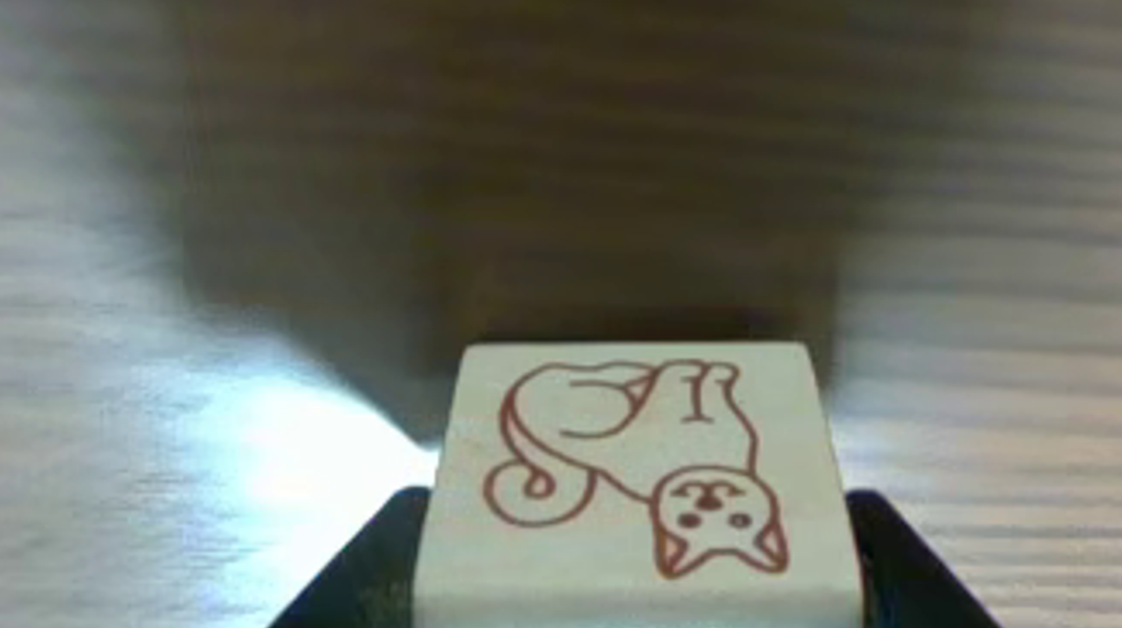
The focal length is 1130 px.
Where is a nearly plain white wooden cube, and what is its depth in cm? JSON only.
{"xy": [636, 602], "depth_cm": 7.5}
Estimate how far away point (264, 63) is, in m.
0.087
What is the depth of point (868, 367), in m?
0.104
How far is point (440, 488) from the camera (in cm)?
8.3
